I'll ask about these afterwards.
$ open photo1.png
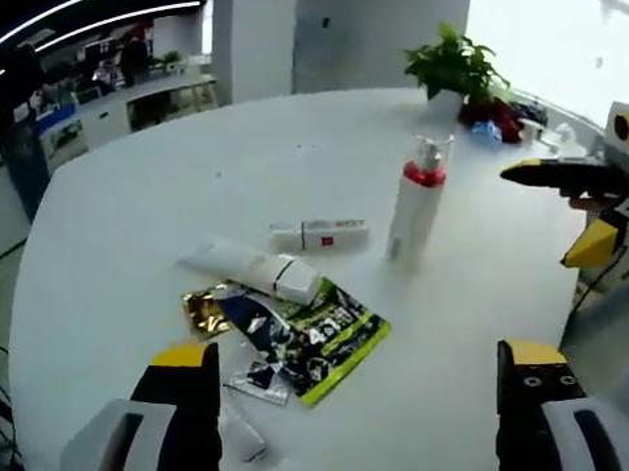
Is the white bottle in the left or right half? right
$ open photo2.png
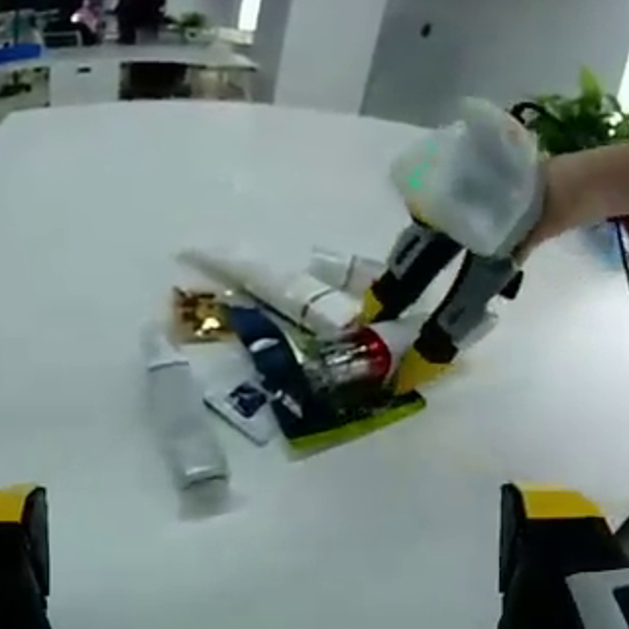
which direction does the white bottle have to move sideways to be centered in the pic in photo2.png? right
